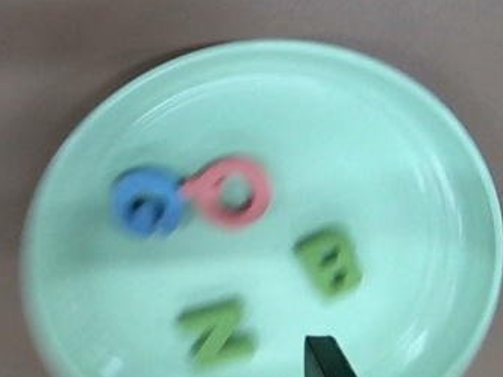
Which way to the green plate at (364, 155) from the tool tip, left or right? right
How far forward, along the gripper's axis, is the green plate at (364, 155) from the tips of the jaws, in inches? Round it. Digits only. 4
